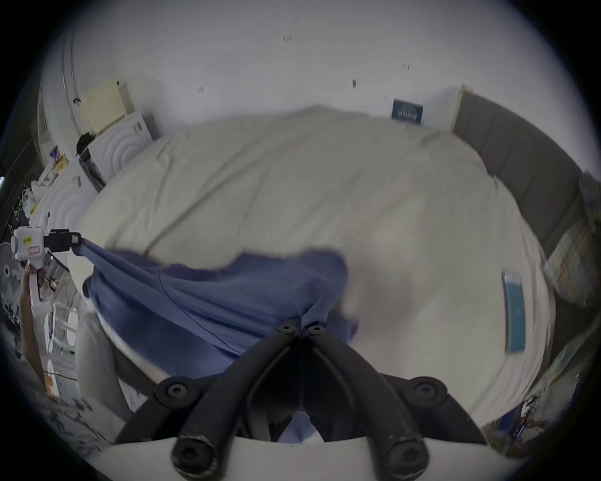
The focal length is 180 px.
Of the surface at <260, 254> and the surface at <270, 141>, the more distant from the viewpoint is the surface at <270, 141>.
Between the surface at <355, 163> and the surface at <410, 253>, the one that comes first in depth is the surface at <410, 253>.
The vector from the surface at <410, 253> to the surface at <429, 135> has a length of 66 cm.
